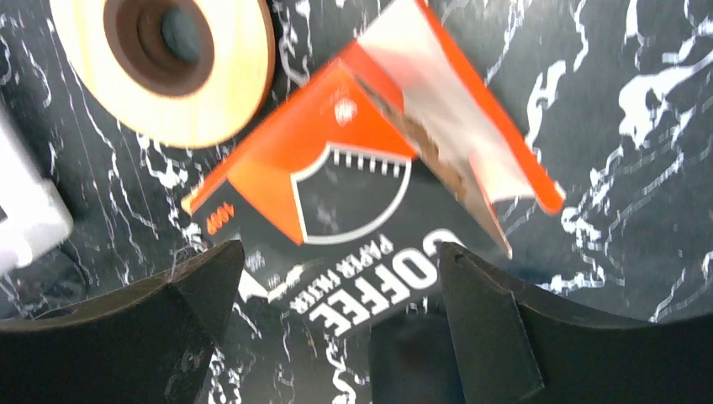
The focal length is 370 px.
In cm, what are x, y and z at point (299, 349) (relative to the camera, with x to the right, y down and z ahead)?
(-5.5, 13.7, 34.7)

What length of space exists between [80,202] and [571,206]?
367 mm

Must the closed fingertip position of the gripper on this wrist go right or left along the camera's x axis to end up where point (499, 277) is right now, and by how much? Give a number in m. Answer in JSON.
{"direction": "right", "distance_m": 0.047}

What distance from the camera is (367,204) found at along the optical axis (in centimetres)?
19.1

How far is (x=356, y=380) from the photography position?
359mm

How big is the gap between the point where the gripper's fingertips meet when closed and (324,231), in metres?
0.056

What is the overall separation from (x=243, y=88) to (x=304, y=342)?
0.238 m

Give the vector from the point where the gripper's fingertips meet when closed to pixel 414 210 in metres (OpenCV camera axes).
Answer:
(0.038, -0.015, 0.040)

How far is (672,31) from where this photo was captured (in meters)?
0.178

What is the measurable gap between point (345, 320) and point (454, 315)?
12.8cm

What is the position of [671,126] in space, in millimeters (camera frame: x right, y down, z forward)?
(174, -44, 200)

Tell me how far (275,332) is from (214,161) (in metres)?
0.173

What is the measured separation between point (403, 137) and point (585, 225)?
6.04 inches

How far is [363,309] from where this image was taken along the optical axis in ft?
0.768

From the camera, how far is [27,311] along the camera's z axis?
383 mm

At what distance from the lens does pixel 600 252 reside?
9.71 inches

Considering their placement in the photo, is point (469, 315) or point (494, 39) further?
point (494, 39)

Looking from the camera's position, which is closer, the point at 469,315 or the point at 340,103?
the point at 469,315

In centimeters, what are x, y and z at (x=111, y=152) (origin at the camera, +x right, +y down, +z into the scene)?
(-17.9, -3.9, 26.3)

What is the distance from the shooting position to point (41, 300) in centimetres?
36.6

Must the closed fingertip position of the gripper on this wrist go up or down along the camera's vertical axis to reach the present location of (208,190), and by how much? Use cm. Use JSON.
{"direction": "up", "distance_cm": 2.6}

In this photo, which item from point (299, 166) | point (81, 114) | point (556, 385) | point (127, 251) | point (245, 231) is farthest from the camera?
point (127, 251)

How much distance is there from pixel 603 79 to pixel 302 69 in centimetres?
16.6

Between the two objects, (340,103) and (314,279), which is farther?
(314,279)

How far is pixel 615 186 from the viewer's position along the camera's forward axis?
0.728 feet

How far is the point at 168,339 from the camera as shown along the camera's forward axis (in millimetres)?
91

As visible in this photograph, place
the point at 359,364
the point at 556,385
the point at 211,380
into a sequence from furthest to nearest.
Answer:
the point at 211,380
the point at 359,364
the point at 556,385
